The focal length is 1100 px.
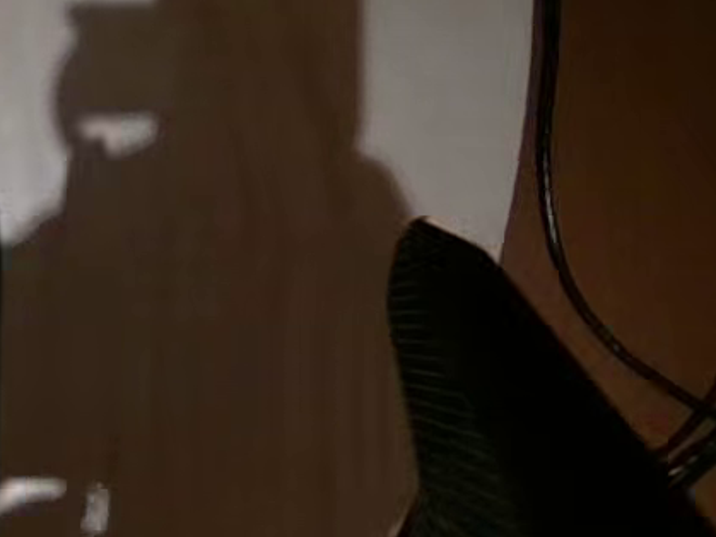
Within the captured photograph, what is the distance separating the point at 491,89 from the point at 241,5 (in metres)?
0.05

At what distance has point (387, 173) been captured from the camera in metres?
0.23

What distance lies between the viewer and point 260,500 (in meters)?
0.23

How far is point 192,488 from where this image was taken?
227 mm

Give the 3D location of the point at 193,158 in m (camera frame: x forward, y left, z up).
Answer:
(0.222, 0.034, 0.022)

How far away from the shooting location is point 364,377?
0.764 ft

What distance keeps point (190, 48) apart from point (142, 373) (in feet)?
0.22

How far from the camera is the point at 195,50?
22.1cm

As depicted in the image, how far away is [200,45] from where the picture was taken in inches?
8.70

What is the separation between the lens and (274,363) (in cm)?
22.8

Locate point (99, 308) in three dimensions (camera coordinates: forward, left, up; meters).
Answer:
(0.220, 0.053, -0.008)

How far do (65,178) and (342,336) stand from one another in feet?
0.21

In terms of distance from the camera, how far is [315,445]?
23.2 centimetres

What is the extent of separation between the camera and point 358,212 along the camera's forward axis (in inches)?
9.03

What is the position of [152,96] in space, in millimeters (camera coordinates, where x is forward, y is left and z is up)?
(220, 42, 35)
